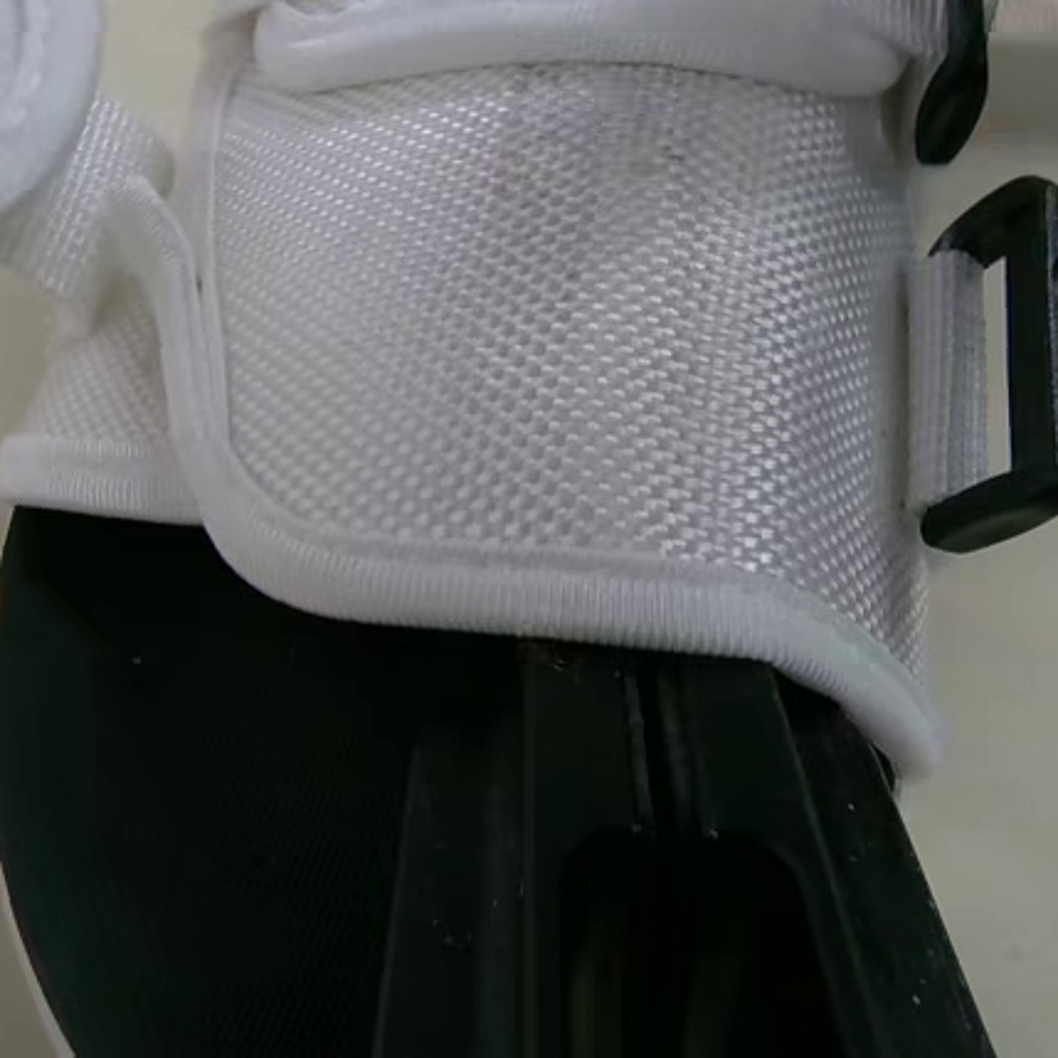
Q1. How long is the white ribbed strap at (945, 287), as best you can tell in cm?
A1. Maybe 2.3 cm.

